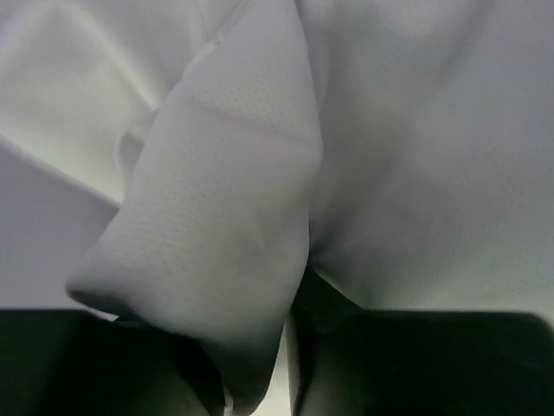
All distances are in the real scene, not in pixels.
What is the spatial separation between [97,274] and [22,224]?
0.17 meters

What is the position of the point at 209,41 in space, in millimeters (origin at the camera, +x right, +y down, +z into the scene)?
(-23, -61, 119)

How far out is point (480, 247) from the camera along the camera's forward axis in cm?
11.1

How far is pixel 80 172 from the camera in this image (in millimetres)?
166

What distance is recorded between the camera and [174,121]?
79 millimetres

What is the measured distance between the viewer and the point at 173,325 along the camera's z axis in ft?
0.21

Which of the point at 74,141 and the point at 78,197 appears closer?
the point at 74,141

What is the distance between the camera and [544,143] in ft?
0.31

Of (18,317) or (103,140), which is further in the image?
(103,140)

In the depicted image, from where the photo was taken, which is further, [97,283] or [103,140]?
[103,140]

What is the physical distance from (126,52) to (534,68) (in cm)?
13.9

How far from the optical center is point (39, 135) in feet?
0.53

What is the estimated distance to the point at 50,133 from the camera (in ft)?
0.53

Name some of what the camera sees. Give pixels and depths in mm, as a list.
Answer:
- white t-shirt (234,198): 75 mm

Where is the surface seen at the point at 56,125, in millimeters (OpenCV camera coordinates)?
(-103, -42, 159)

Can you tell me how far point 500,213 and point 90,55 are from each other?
0.549 feet

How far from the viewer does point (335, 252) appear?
0.12m

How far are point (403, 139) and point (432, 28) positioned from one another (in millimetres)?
33
